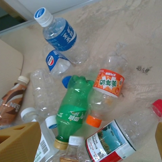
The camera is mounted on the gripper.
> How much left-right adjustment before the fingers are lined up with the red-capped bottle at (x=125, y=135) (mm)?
right 42mm
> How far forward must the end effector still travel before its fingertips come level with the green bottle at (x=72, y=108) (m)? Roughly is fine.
0.15m
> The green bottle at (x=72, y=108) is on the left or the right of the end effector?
left
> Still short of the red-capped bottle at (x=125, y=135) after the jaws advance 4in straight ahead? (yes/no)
no
